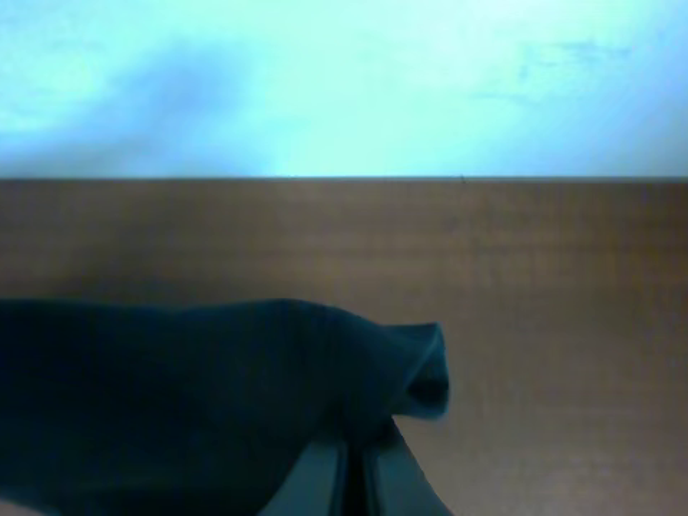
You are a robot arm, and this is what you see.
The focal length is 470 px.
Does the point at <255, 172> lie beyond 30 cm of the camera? yes
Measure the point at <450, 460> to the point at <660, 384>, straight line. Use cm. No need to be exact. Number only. 23
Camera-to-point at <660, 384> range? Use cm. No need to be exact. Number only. 45
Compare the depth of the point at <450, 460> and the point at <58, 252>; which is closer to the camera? point at <450, 460>
